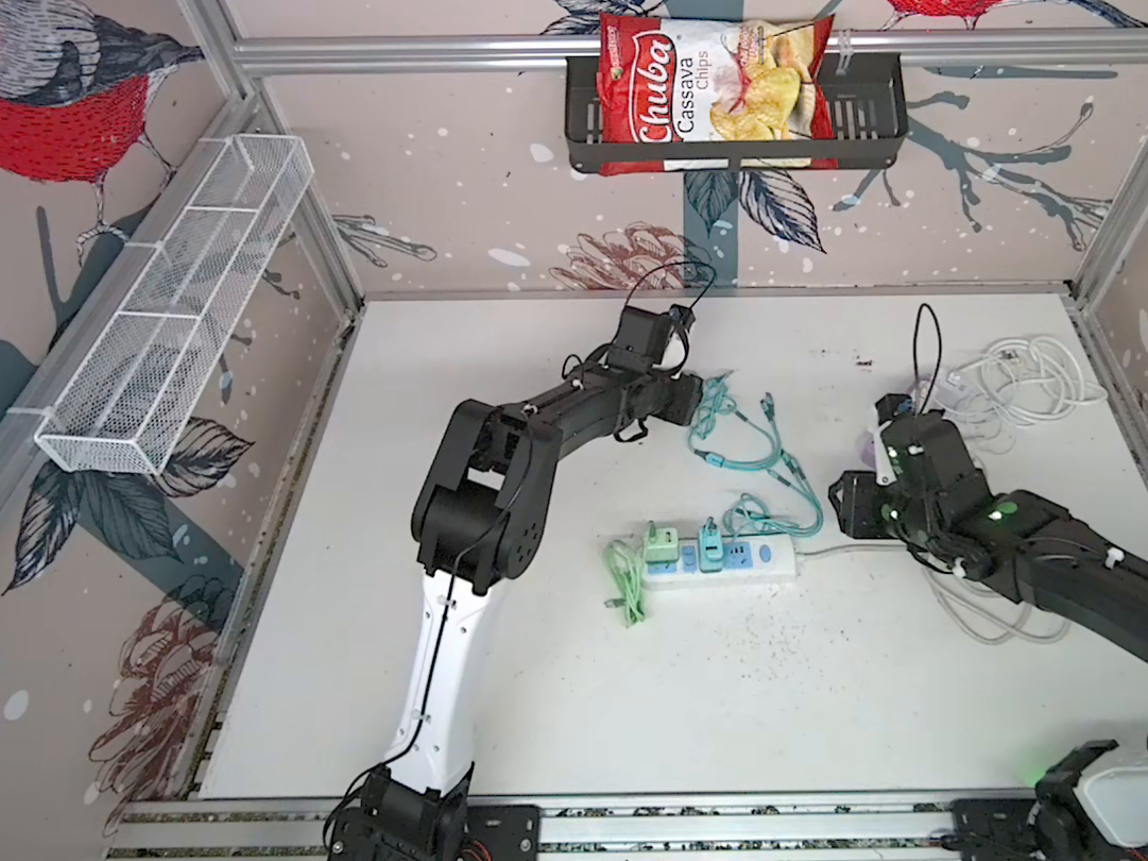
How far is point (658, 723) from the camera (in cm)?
82.5
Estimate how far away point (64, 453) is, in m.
0.651
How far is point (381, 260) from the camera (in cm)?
124.7
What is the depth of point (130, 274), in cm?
75.5
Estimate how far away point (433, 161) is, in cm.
111.0
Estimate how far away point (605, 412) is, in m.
0.783
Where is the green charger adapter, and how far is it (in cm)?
(663, 543), 88.1 cm
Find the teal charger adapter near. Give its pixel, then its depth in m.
(710, 539), 0.881 m
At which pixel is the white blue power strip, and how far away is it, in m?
(739, 556), 0.917 m
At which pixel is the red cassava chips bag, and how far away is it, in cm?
(679, 97), 90.9 cm
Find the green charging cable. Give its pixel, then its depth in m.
(629, 571), 0.906 m
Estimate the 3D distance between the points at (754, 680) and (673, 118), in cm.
64.6
